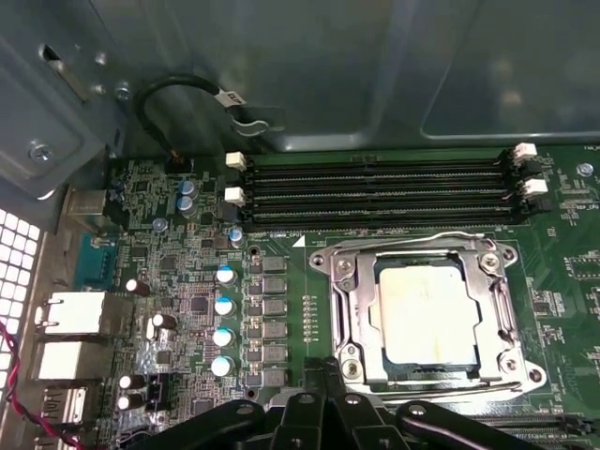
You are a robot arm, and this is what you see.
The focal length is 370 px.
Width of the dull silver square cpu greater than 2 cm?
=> Yes
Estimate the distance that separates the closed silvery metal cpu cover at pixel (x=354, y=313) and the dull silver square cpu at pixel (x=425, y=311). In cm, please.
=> 3.2
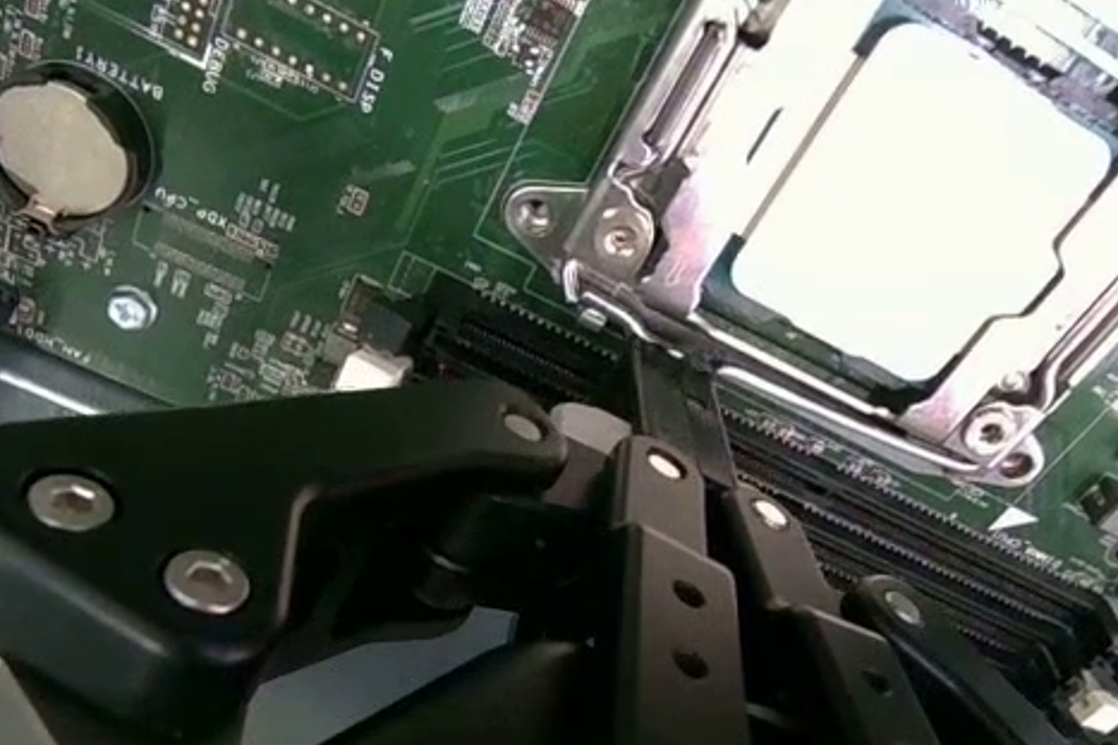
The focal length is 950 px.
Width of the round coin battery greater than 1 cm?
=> Yes
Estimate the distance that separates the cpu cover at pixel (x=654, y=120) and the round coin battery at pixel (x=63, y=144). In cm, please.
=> 8.5
